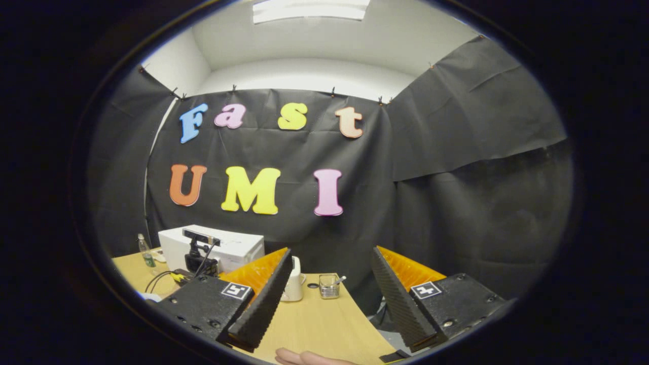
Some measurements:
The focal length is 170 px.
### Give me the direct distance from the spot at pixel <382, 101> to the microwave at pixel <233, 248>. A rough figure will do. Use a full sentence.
The 3D distance between the spot at pixel <382, 101> and the microwave at pixel <233, 248> comes to 155 centimetres.

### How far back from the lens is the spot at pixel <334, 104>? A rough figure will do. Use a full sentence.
The spot at pixel <334, 104> appears at a camera distance of 111 centimetres.

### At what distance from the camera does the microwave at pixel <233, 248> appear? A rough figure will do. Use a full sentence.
The picture puts the microwave at pixel <233, 248> at a depth of 47 centimetres.

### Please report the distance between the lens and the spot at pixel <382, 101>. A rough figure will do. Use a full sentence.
From the viewpoint of this photo, the spot at pixel <382, 101> is 120 centimetres away.

